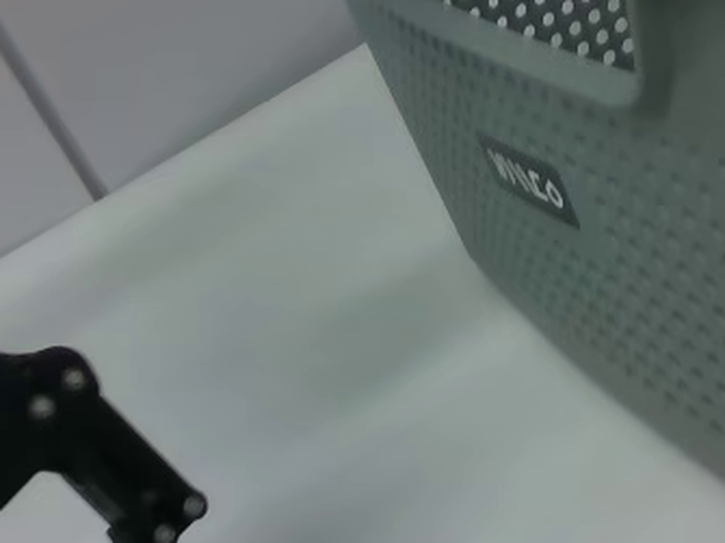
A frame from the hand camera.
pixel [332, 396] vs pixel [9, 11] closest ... pixel [332, 396]
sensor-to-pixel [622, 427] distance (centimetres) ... 44.4
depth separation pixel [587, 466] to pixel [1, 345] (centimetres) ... 25.6
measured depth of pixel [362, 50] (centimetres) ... 80.7
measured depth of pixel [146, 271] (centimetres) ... 69.4
